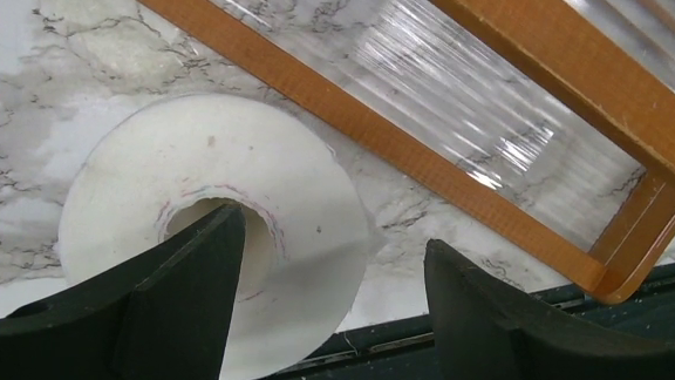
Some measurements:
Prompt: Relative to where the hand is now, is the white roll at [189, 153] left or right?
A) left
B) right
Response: A)

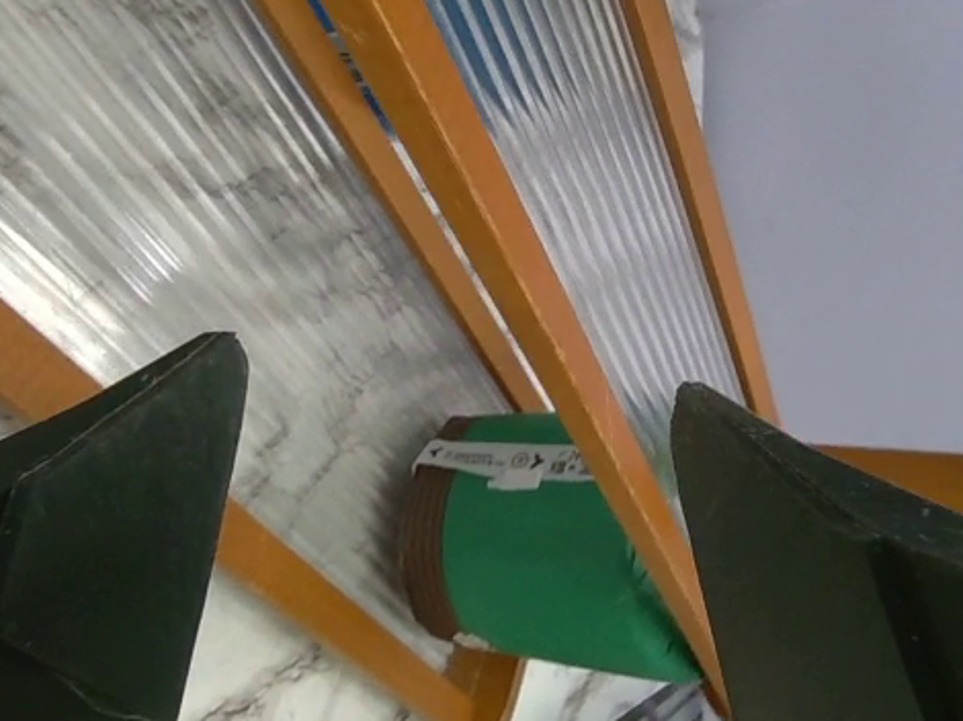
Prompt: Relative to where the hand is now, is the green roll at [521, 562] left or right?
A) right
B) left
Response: A)

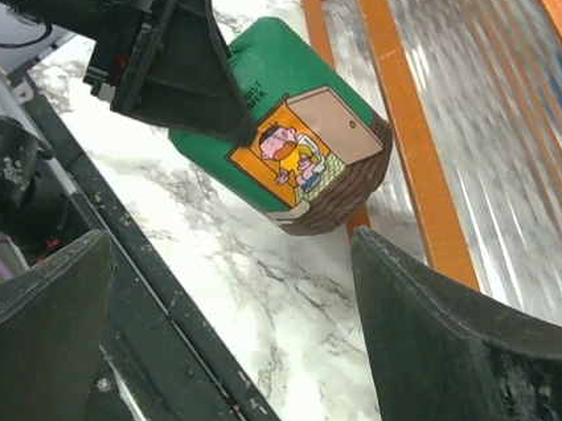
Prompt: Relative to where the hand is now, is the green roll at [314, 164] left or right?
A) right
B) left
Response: A)

